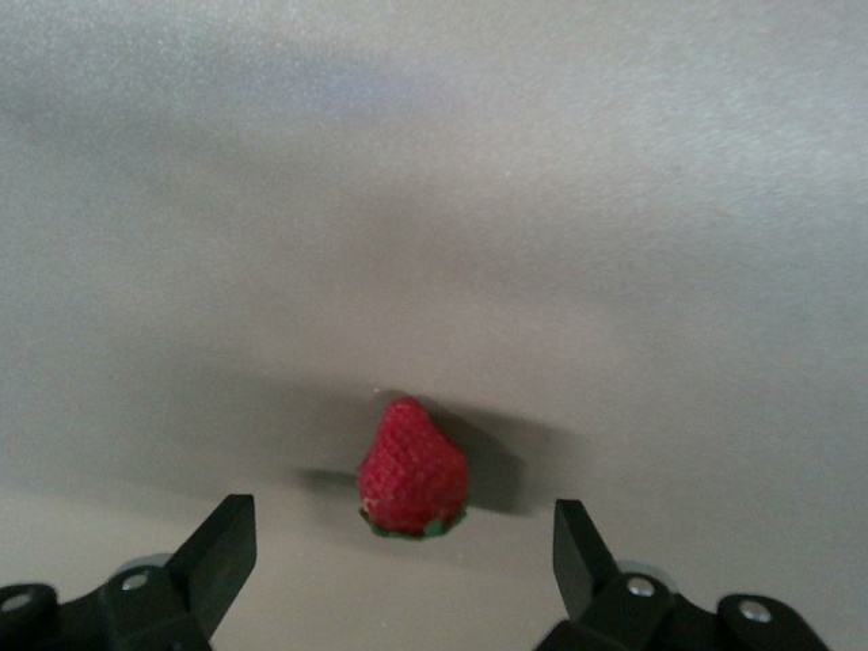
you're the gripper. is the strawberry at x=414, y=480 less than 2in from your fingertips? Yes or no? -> Yes
